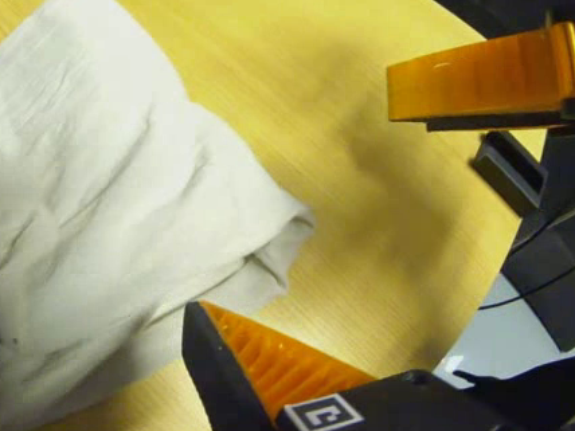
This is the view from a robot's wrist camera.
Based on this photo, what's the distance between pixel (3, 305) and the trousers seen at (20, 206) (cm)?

4.7 cm

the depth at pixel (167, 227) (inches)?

6.8 in

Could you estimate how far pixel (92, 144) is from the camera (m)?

0.172 m

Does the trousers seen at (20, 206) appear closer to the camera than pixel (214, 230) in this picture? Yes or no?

yes

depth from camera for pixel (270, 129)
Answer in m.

0.268 m

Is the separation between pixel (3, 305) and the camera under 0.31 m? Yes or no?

yes

